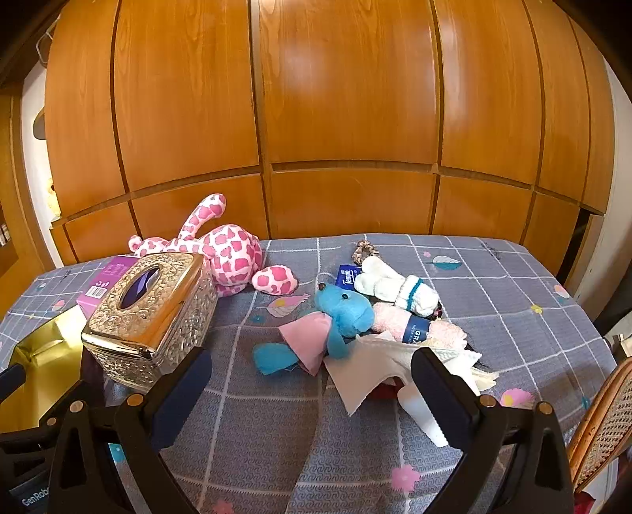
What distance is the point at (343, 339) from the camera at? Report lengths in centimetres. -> Close to 26.8 cm.
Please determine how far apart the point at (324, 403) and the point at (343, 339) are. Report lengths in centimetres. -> Straight line: 7.6 cm.
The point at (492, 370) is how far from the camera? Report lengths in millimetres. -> The camera is 232 mm from the point at (492, 370).
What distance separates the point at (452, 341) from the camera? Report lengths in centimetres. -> 22.7 cm, roughly.
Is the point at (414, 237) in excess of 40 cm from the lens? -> Yes.
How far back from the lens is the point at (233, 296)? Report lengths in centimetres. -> The point at (233, 296) sits about 38.4 cm away.
